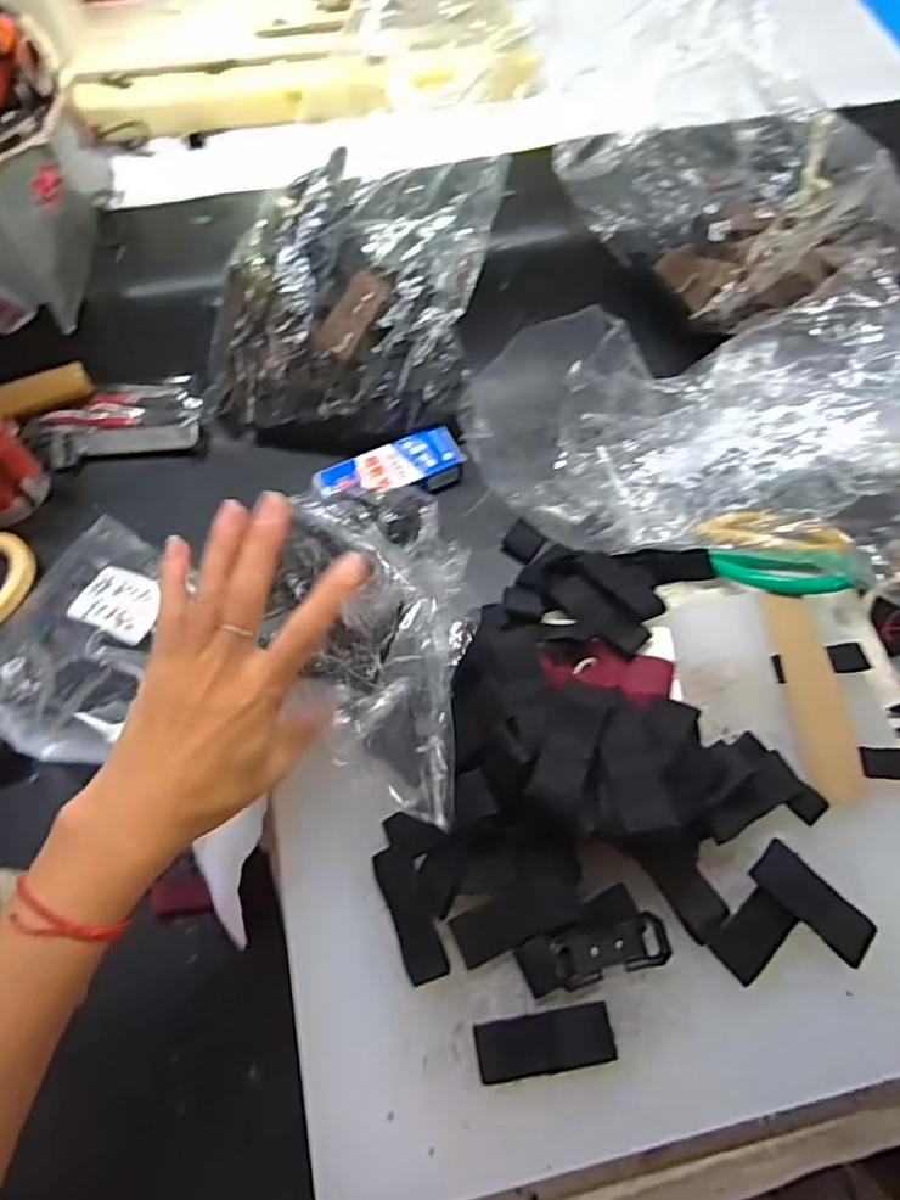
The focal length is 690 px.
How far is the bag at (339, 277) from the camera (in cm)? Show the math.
Edge pixels: (211, 414), (508, 160)
Actual size ~ 29.0 cm
Size in pixels = sqrt((508 - 211)**2 + (414 - 160)**2) = 391 px
Distance from the camera = focal length * actual size / size in pixels = 690 * 29.0 / 391 = 51.2 cm
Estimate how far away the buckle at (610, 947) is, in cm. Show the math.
Edge pixels: (554, 965), (667, 933)
Actual size ~ 5.9 cm
Size in pixels = sqrt((667 - 554)**2 + (965 - 933)**2) = 117 px
Distance from the camera = focal length * actual size / size in pixels = 690 * 5.9 / 117 = 34.8 cm
